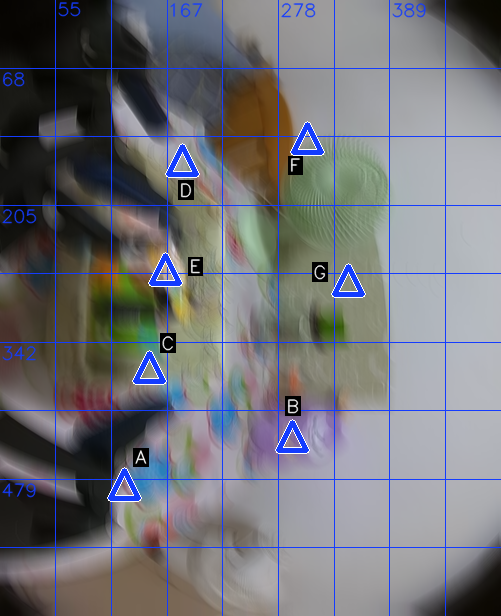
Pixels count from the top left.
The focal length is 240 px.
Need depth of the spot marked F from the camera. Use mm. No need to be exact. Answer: around 642 millimeters
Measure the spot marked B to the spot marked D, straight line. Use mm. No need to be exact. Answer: around 561 millimeters
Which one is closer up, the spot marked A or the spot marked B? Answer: the spot marked A
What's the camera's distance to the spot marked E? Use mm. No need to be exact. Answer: around 202 millimeters
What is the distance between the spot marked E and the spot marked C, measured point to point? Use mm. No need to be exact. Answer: around 86 millimeters
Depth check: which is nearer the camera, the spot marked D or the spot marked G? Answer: the spot marked D
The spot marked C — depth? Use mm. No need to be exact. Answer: around 179 millimeters
